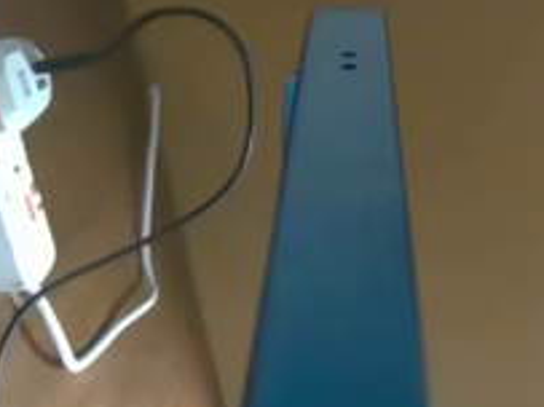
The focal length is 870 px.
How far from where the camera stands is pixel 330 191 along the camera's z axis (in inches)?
3.77

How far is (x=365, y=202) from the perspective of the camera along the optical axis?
0.094 meters

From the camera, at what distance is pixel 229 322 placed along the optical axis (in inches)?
40.43

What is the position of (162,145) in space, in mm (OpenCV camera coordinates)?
(-114, -60, 959)

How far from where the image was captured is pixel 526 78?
2.822ft

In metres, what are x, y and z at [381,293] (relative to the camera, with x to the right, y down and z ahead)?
(0.011, 0.009, 0.082)

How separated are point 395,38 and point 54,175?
37.1cm

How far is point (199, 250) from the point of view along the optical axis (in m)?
1.000

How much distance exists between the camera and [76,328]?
2.225 feet

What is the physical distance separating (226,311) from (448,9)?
422mm

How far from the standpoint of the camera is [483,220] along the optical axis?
36.16 inches

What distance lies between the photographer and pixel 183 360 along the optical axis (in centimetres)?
93.4

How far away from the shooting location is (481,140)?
889mm

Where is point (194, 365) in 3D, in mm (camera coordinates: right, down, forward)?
(-84, 180, 964)
